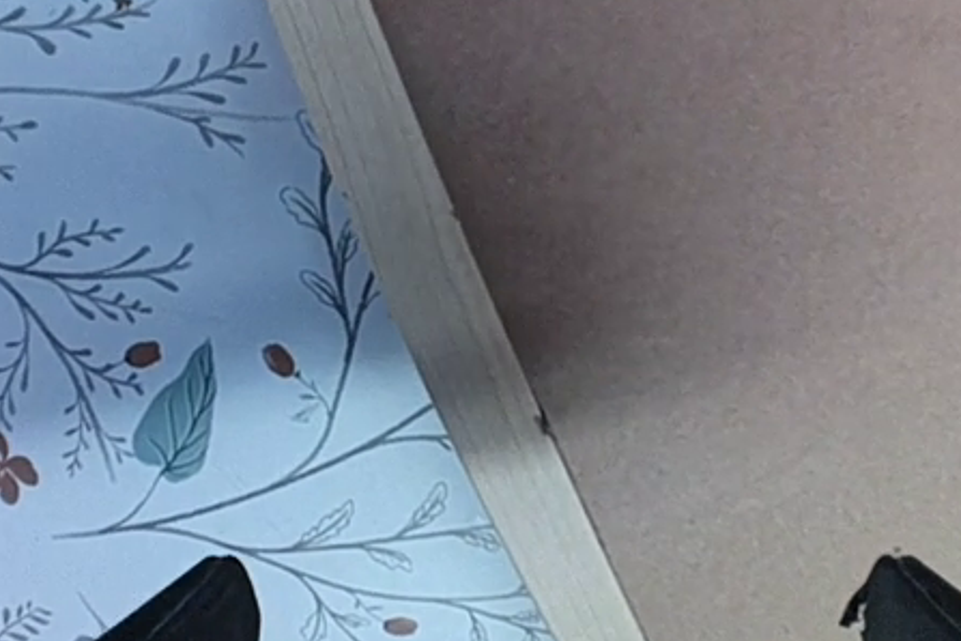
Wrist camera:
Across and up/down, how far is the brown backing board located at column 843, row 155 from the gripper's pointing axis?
right 6.7 centimetres, then up 3.4 centimetres

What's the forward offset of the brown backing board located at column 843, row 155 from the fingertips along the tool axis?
9.5 centimetres

